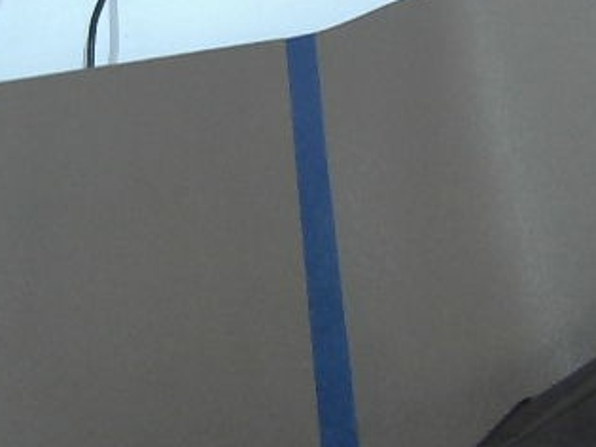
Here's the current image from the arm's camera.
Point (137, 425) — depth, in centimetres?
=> About 24.4 cm.
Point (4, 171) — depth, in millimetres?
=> About 288 mm.
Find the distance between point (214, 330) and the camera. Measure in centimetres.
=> About 25.2 cm.
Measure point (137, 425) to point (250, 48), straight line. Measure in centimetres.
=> About 12.8 cm.
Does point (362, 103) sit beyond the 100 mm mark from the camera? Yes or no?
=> Yes.
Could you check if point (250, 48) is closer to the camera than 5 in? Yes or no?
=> No.
